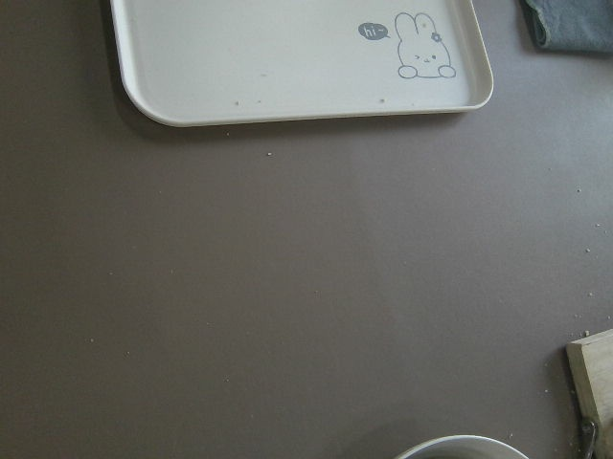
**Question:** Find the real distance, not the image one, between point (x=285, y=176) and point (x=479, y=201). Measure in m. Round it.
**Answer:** approximately 0.17 m

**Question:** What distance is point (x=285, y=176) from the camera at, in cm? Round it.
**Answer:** approximately 32 cm

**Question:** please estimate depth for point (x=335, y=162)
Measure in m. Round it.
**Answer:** approximately 0.34 m

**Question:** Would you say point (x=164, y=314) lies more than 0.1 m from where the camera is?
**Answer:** yes

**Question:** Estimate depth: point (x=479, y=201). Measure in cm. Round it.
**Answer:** approximately 38 cm

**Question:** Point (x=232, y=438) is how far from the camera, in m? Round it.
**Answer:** approximately 0.28 m

